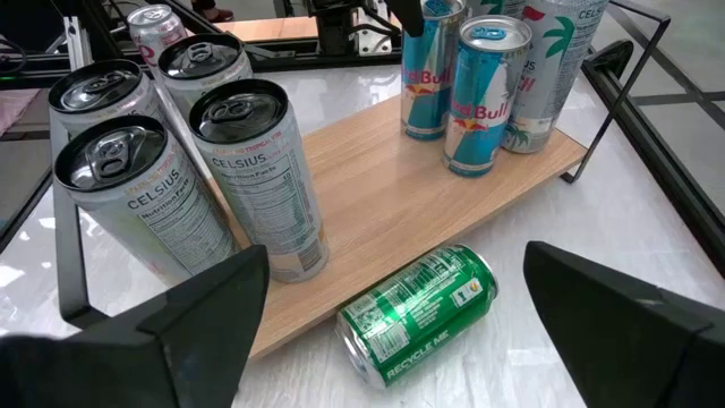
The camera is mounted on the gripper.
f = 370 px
- Find the real distance, not the image one, between point (30,231) and point (205,135). Reply in plain English.
- Around 37.8 cm.
- From the camera, how far is point (438,78)? Reply in plain English.
- Its depth is about 33.5 cm.
- depth of point (30,231)
Reply in plain English.
- That's 41.5 cm.
- What is the distance between the camera and point (112,180)? Reply in plain English.
- Estimated at 17.3 cm.
- How far is point (621,134) from me, looking through this camera? Reply in plain English.
- 44.5 cm from the camera.
- Depth comparison between point (205,135) and point (536,51): which is farther? Reply in plain English.
- Point (536,51), it's more distant.
- What depth does the camera see point (512,324) at? Reply in plain English.
- Roughly 31.2 cm from the viewpoint.
